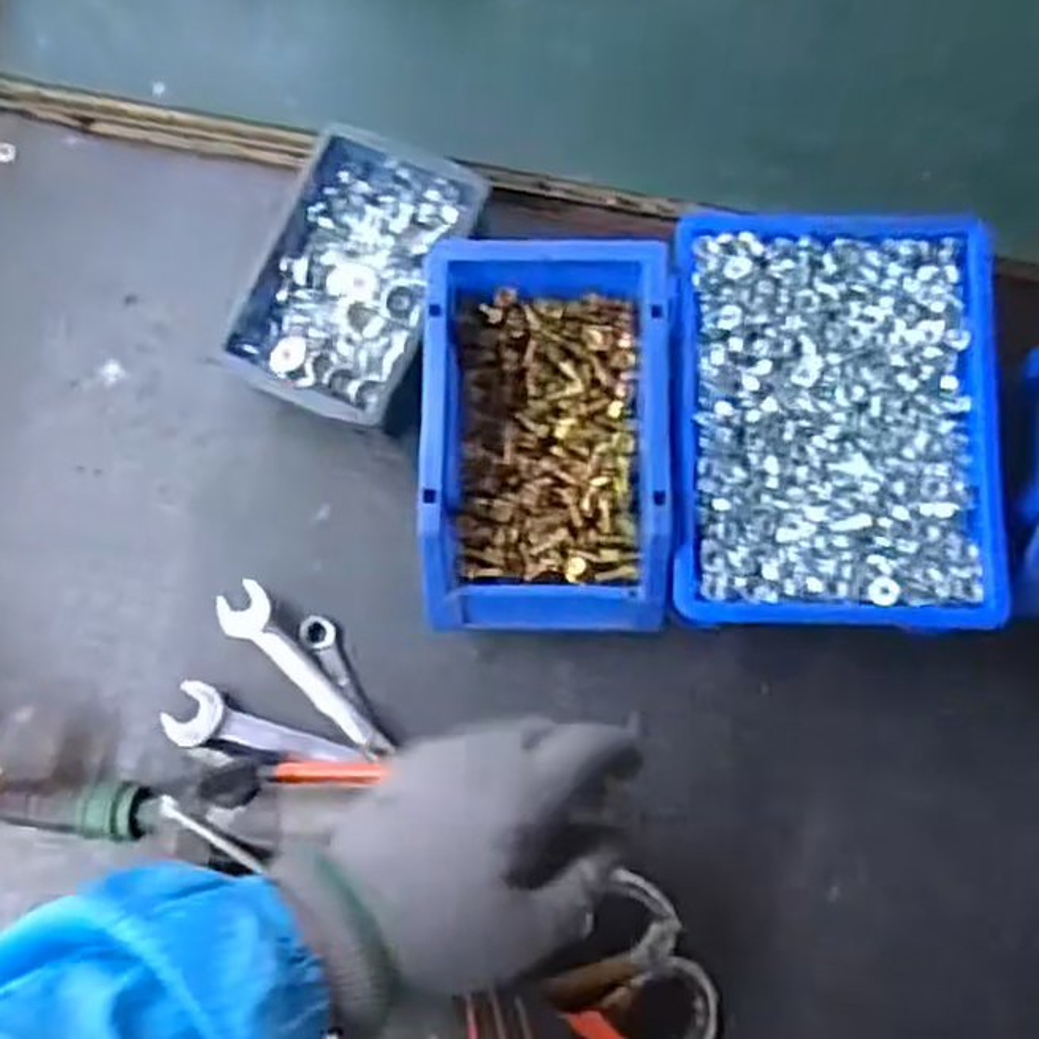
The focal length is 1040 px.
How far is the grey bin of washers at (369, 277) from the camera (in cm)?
54.3
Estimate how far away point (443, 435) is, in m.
0.472
